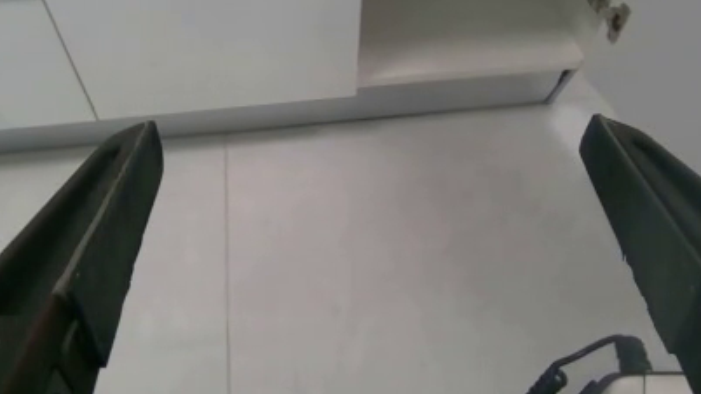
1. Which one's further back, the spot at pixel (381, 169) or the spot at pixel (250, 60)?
The farther one is the spot at pixel (381, 169).
